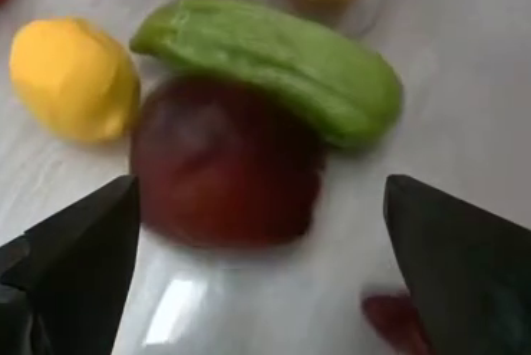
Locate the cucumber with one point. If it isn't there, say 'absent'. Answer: 280,63
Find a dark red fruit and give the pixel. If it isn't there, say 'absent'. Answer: 226,160
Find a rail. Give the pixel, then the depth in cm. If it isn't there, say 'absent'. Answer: absent
